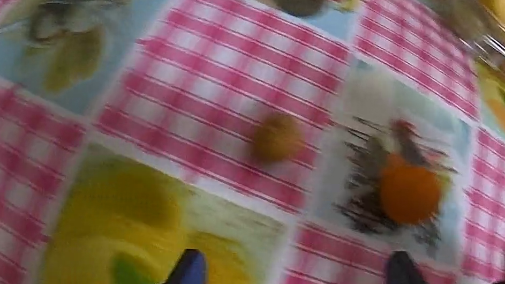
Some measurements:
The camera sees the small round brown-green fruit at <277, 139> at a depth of 16 cm.
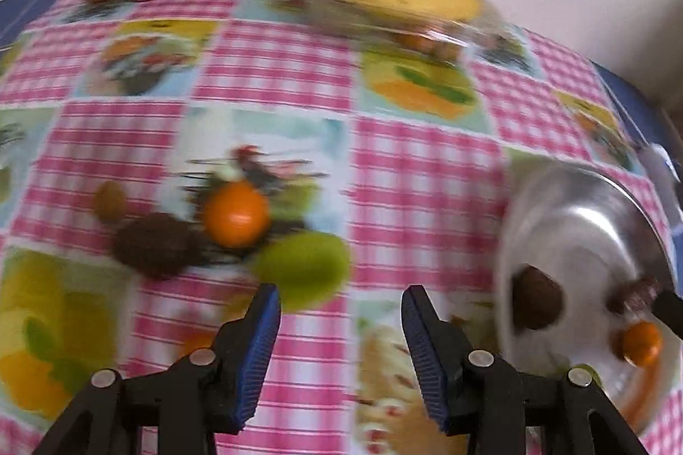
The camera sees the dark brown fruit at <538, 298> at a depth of 18 cm.
